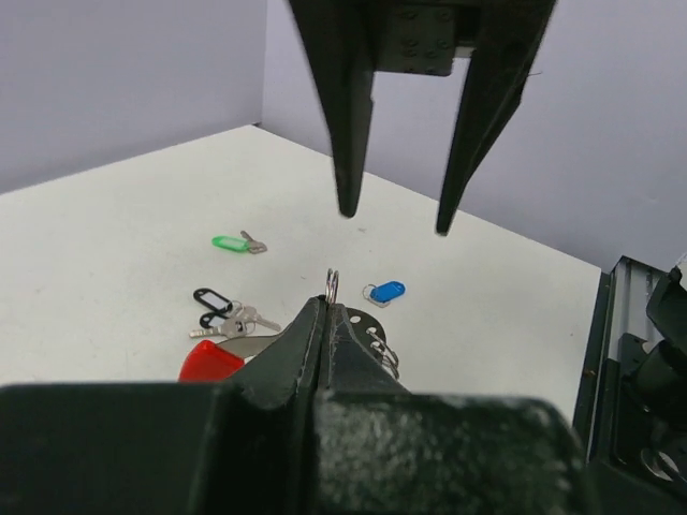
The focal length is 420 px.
(1) Can you tell if the spot at (581, 162) is closer to the camera than the spot at (338, 309)? Write 1 for yes and 0 for no.
Solution: 0
(2) Who's farther from the camera here, the spot at (349, 247) or the spot at (383, 208)?
Solution: spot at (383, 208)
(3) dist the spot at (618, 311) to the spot at (55, 28) in mm?
Solution: 801
